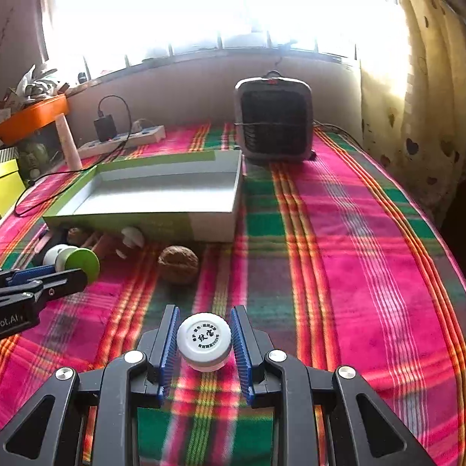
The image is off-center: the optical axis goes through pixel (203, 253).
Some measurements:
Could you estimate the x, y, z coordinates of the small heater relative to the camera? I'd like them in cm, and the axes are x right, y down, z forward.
[10.1, -20.3, 26.9]
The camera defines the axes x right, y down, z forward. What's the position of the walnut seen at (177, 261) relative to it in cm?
[-1.9, 0.6, 17.8]
